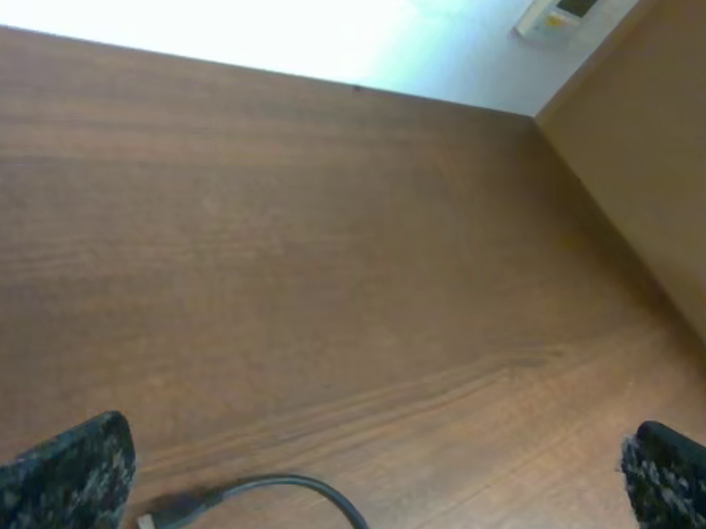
Operator: What is the distance between the camera and the small plug at 184,509?
Robot: The depth is 30.0 centimeters.
Operator: What's the distance from my viewpoint to the point at 612,72?
Robot: The depth is 85.2 centimeters.
Operator: What is the distance between the camera and the point at 72,306?
Robot: Its depth is about 34.0 centimeters.
Operator: Estimate the real-world distance between the point at 215,72 and the small plug at 184,509.
Robot: Straight line: 42.9 centimeters.
Operator: Who's farther from the camera here, the point at 681,47 or the point at 343,16?
Robot: The point at 681,47 is the farther one.
